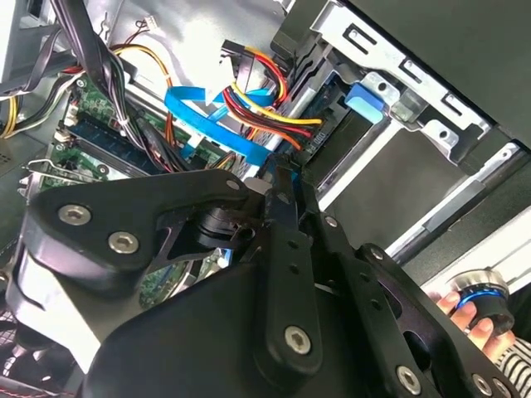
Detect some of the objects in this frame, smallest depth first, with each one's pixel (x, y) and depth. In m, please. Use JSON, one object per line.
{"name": "multicolored wire bundle", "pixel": [243, 109], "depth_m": 0.152}
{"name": "black cable bundle", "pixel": [104, 69], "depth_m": 0.203}
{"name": "black cable bundle", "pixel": [37, 72], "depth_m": 0.208}
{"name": "white cable connector", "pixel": [150, 21], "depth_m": 0.264}
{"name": "multicolored wire bundle", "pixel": [12, 108], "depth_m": 0.271}
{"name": "green circuit board", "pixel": [66, 158], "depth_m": 0.320}

